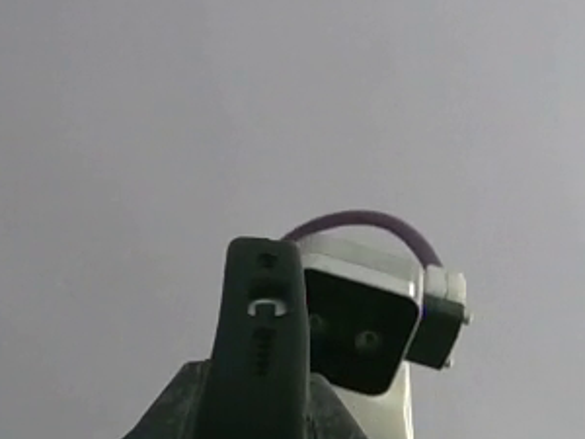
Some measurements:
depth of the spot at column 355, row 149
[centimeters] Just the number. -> 83.8
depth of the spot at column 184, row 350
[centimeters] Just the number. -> 84.1
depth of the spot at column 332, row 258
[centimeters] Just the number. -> 26.5
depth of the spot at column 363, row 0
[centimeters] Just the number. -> 83.2
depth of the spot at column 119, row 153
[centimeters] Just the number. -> 82.9
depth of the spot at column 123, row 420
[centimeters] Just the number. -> 84.2
